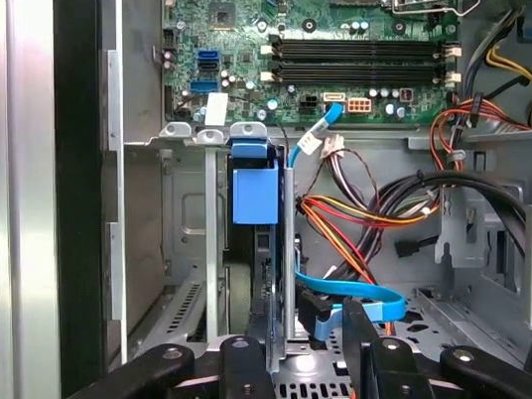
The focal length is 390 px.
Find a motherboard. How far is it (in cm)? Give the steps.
Position in the image: (279, 21)
Edges: (164, 24), (458, 24)
Apparent size = 458 - 164 = 294 px
Actual size: about 24.3 cm
Distance from the camera = focal length * actual size / apparent size = 390 * 24.3 / 294 = 32.2 cm
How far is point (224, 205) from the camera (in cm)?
19.1
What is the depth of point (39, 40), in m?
0.337
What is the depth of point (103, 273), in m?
0.170
